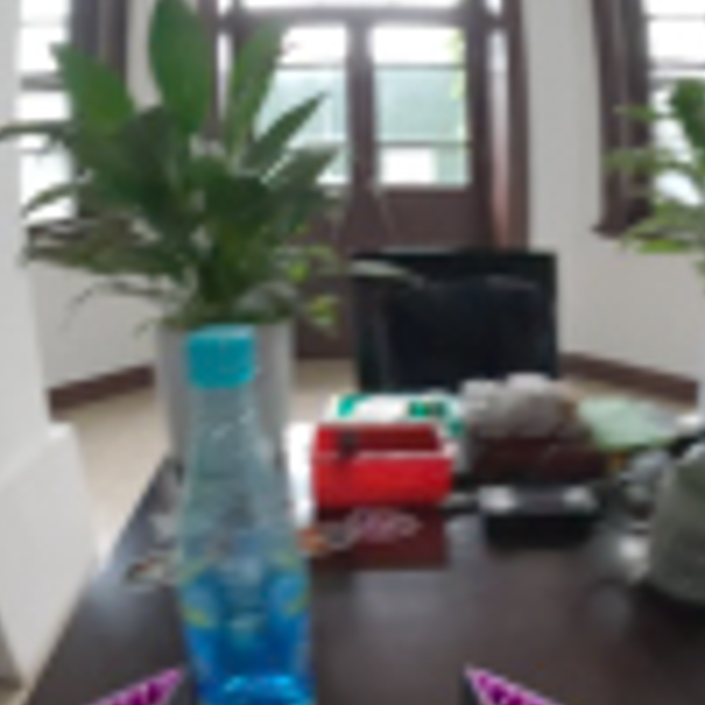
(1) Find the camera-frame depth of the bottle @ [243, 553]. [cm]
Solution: around 26.6 cm
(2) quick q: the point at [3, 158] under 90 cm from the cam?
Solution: no
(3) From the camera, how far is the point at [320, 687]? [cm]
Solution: around 36.2 cm
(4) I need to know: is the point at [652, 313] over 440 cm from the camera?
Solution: no
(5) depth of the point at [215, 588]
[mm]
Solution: around 266 mm
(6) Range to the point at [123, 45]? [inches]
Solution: around 121.9 in
